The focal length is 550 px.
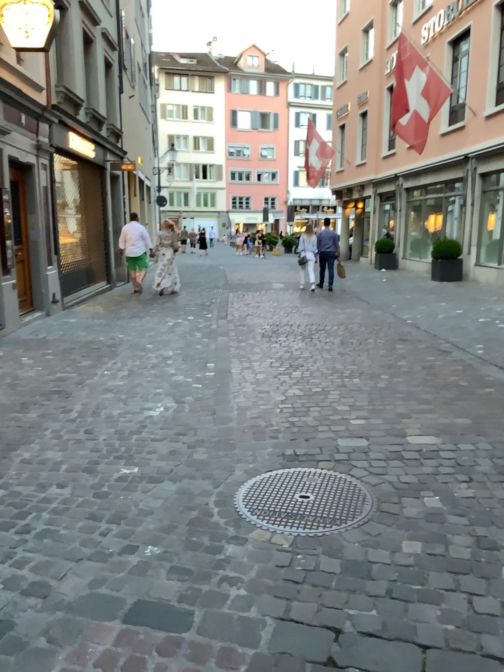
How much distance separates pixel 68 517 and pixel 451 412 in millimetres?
2818

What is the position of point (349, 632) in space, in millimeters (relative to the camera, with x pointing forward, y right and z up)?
(1870, 331, -1025)

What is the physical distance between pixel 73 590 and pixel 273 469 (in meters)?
1.37

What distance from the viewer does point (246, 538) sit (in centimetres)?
248

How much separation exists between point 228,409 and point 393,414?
1257 millimetres

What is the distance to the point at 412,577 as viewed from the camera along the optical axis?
2.17m

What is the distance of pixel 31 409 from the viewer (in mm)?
4207

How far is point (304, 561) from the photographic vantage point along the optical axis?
2.29m

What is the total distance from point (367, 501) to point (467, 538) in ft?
1.67

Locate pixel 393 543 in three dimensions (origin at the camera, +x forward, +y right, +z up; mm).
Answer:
(2416, 622, -935)

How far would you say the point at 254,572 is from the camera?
222cm

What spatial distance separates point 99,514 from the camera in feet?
8.82

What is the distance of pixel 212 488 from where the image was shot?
2.99m

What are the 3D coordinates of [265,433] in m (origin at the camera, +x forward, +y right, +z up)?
(3.83, 0.10, -0.72)

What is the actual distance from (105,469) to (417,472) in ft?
5.82

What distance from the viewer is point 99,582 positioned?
218 cm

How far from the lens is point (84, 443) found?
11.7 feet
